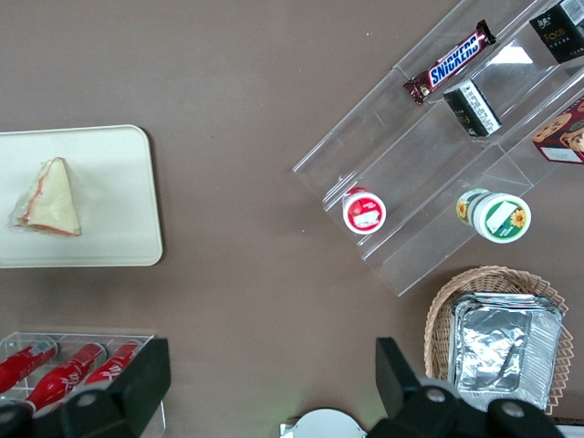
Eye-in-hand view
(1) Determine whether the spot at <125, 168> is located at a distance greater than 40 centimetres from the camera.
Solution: yes
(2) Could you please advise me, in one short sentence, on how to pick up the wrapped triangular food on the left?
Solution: Grip it gently by its sides so that it isn't squashed.
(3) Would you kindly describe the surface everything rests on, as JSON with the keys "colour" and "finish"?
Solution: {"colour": "greyish brown", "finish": "smooth"}
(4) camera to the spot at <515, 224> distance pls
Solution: 36.5 centimetres
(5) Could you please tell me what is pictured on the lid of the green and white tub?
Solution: A yellow flower
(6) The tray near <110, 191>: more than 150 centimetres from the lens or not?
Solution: no
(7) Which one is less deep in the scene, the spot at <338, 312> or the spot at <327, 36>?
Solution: the spot at <327, 36>
